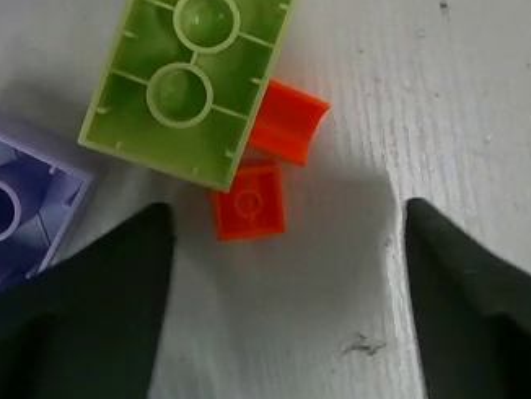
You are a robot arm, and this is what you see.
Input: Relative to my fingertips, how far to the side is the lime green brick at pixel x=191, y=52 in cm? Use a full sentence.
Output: Centering the tool tip on the lime green brick at pixel x=191, y=52 calls for a sideways translation of 2.0 centimeters left.
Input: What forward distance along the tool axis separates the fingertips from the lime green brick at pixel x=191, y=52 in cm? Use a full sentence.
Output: Measured along the approach axis, the fingertips are short of the lime green brick at pixel x=191, y=52 by 1.8 centimeters.
